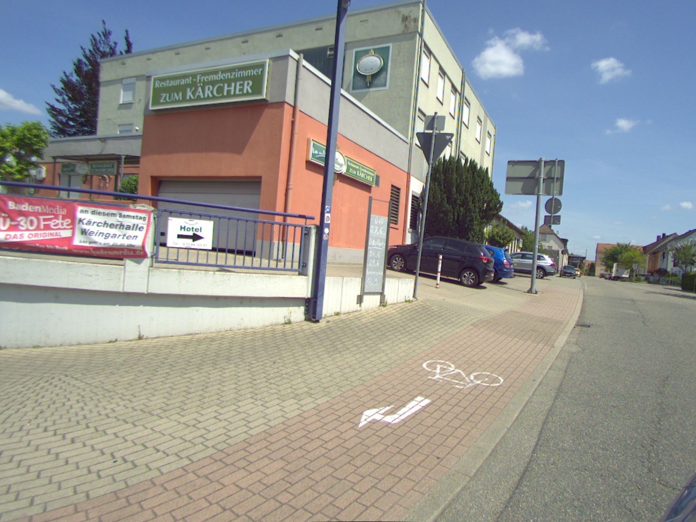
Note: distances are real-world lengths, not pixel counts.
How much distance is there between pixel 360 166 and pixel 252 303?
29.6ft

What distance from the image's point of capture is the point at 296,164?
38.8 ft

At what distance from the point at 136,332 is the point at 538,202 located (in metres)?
13.8

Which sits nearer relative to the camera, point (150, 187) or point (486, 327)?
point (486, 327)

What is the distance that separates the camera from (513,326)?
316 inches

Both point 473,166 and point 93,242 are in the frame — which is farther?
point 473,166

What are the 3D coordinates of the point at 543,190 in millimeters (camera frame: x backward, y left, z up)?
(-15475, -7177, 2468)

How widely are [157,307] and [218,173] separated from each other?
6.78m

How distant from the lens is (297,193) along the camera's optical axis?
39.3ft

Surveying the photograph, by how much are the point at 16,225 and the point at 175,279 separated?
2.16 m

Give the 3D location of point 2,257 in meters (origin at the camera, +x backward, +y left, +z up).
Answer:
(-5.90, 4.55, 0.05)

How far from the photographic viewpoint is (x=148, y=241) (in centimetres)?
610

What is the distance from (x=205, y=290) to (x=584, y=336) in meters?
6.92

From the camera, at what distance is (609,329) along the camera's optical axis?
9.04m

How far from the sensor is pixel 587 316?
10.7 meters

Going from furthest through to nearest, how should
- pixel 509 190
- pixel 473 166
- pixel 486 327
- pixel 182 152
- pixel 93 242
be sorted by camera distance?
pixel 473 166
pixel 509 190
pixel 182 152
pixel 486 327
pixel 93 242

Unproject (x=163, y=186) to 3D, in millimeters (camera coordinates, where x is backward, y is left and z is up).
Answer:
(-13876, 5812, 2257)

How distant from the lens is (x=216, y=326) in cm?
653

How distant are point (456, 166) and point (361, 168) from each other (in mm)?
6696

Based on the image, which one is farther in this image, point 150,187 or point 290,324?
point 150,187

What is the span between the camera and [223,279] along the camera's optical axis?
21.1 feet

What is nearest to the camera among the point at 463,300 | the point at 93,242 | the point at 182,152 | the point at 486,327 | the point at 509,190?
the point at 93,242

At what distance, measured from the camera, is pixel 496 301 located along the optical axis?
11.3 m
